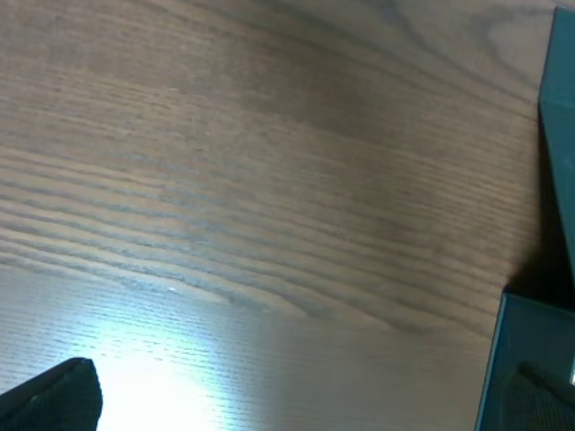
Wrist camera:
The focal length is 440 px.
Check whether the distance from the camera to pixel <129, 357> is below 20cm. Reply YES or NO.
NO
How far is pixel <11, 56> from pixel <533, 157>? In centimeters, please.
40.1
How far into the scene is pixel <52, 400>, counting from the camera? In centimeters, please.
8.0
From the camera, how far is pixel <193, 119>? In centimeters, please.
32.0
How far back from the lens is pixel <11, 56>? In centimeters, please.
30.0
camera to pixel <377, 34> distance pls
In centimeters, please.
34.0
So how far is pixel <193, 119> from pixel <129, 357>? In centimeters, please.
17.8
